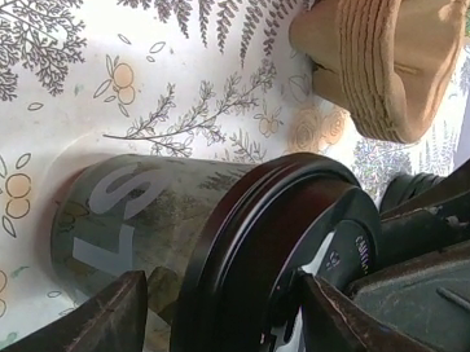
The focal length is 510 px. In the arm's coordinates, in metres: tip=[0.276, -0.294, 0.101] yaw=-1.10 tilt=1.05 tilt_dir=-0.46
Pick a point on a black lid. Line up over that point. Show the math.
Black lid: pixel (297, 218)
Spot straight below the gripper: (115, 248)
Error right in the image ~ 0.008 m
Error up in the image ~ 0.023 m
Image right, in the arm's axes = (cos(yaw), sin(yaw)) = (cos(-1.10), sin(-1.10)) = (0.454, -0.891)
Image up, in the arm's axes = (-sin(yaw), cos(yaw)) = (0.891, 0.454)
Move = error right * image right + error up * image up = 0.008 * (0.454, -0.891) + 0.023 * (0.891, 0.454) = (0.024, 0.003) m
Target = tip + move = (0.276, -0.294) + (0.024, 0.003) = (0.300, -0.291) m
Distance to move = sqrt(0.024**2 + 0.003**2) = 0.024 m
Lined up before moving (within 0.02 m)? 0.024 >= 0.02, so no
